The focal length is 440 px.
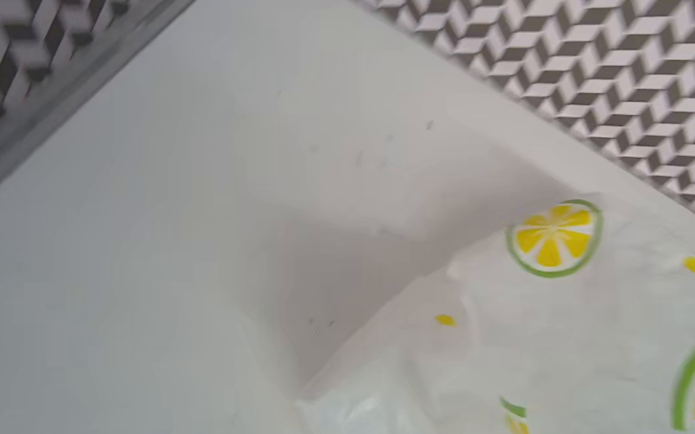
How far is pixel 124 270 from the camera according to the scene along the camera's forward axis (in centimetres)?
33.3

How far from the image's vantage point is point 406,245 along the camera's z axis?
15.44 inches

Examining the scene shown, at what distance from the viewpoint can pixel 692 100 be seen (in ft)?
1.45

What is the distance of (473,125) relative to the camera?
1.587ft

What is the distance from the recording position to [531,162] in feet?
1.59

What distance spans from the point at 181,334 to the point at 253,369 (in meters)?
0.05

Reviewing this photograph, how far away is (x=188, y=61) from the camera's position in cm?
43.4

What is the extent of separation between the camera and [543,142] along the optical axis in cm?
50.7

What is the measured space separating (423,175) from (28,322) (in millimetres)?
315

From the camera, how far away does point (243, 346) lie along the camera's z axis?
1.058ft

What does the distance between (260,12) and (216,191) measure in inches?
8.19

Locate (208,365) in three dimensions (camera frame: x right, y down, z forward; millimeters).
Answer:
(-91, 95, 312)

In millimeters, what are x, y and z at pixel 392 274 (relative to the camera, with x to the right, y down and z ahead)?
(41, 47, 377)

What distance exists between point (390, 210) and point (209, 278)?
0.16 m

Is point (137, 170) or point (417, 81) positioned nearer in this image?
point (137, 170)

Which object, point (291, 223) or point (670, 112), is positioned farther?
point (670, 112)

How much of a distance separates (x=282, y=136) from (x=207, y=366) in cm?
19.4

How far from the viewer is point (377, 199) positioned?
406 mm

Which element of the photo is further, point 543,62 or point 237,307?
point 543,62

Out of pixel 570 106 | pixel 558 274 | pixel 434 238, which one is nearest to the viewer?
pixel 558 274

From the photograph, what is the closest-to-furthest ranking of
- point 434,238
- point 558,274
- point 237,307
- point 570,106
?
point 558,274 < point 237,307 < point 434,238 < point 570,106

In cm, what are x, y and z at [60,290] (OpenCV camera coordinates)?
(-18.2, 4.6, 31.9)

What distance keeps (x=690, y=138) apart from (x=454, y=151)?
28.8 centimetres
